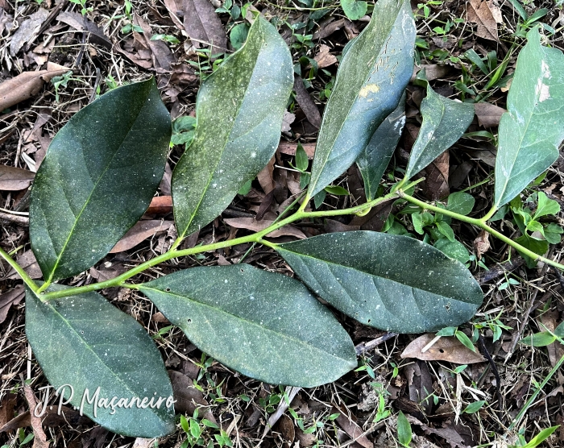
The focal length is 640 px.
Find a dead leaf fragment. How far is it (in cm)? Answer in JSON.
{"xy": [263, 226], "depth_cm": 38.4}
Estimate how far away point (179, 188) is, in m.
0.333
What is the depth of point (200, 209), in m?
0.336
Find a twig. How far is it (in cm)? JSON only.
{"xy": [373, 343], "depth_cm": 37.4}
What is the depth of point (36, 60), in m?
0.415
